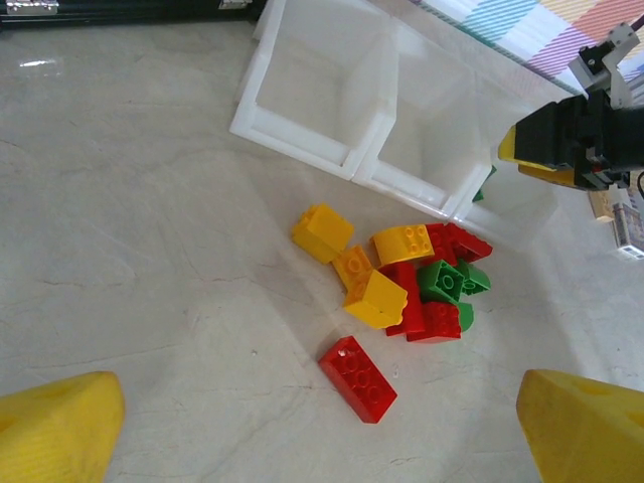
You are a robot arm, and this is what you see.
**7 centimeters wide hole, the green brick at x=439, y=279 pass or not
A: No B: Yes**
B

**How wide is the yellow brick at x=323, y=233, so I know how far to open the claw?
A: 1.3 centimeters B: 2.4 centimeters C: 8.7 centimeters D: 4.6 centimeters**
D

